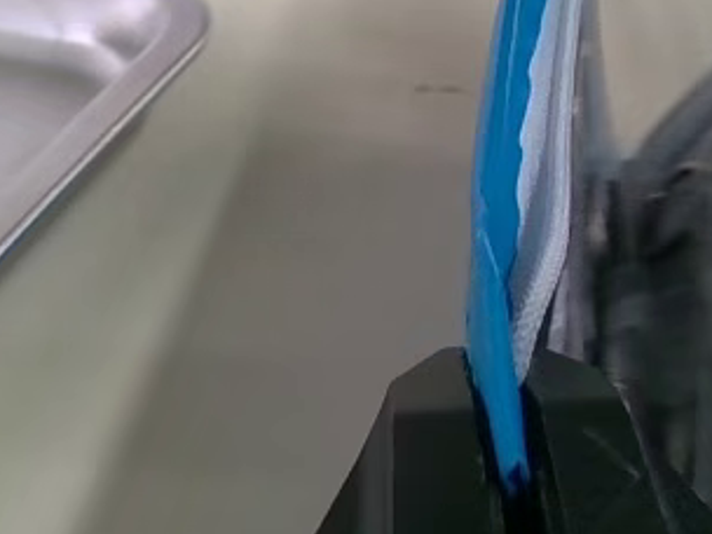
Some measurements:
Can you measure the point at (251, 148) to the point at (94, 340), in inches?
3.1 inches

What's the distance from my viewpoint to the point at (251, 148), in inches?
9.8 inches

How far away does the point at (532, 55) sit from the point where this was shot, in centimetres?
11.8 centimetres

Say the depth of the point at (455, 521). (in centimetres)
6.4 centimetres

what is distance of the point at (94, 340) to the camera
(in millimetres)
192 millimetres

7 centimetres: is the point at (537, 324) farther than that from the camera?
yes

